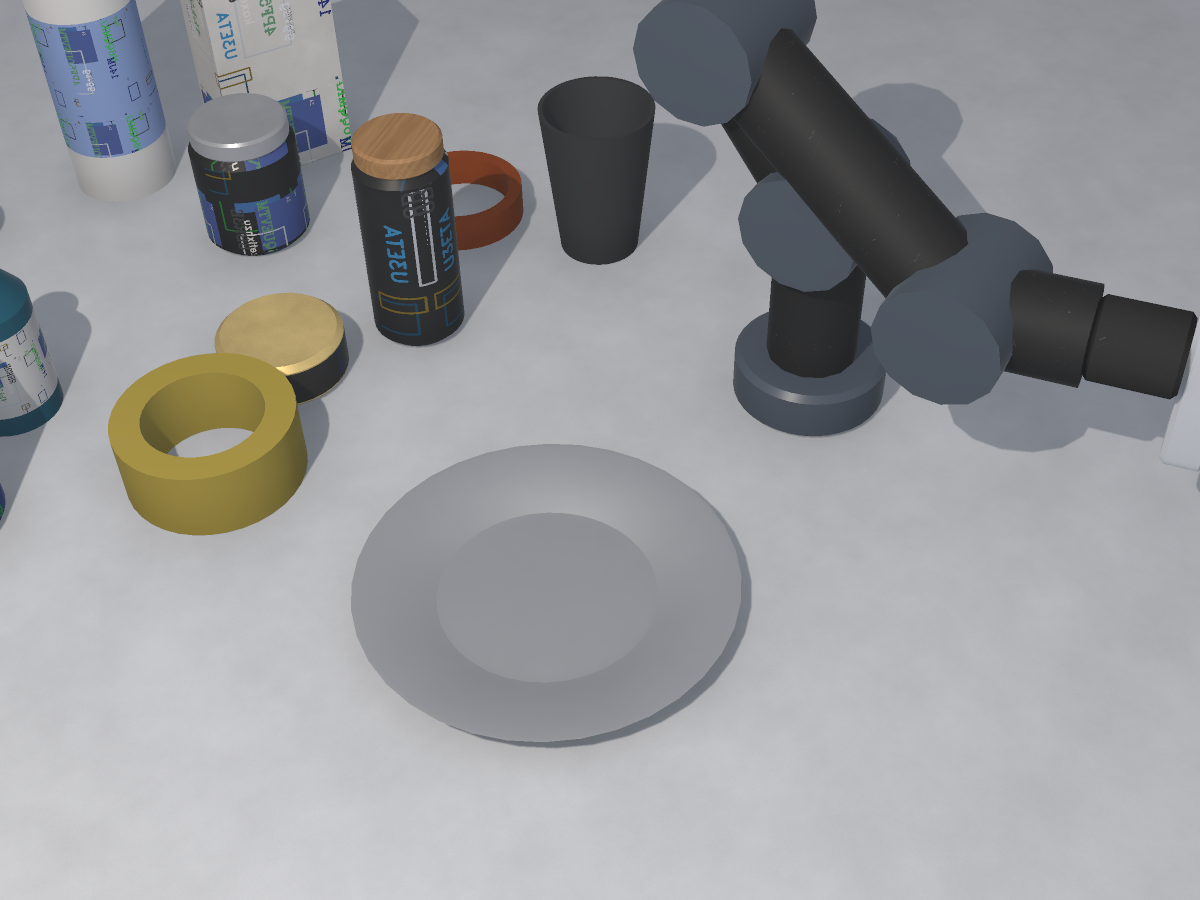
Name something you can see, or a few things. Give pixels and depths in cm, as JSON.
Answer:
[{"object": "can", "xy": [290, 340], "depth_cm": 101.8}]

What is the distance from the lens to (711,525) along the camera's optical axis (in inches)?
36.23

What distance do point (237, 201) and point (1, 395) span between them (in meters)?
0.220

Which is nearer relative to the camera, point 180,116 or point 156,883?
point 156,883

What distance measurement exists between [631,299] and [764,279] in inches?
3.84

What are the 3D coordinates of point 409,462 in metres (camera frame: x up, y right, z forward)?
(-0.008, -0.121, 0.985)

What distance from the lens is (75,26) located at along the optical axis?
1.090 metres

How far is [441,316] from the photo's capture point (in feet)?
3.438

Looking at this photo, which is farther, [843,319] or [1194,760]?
[843,319]

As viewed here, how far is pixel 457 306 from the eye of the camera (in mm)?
1058

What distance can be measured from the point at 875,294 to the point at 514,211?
27.1 cm

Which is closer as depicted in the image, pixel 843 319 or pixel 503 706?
pixel 503 706

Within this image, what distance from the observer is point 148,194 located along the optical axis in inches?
47.19

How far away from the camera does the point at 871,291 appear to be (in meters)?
1.099

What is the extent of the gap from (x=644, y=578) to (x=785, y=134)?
0.265 m

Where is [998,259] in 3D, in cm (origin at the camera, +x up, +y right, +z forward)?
(10.3, 21.5, 84.0)

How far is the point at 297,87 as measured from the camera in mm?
1179

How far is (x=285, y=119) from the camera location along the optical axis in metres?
1.097
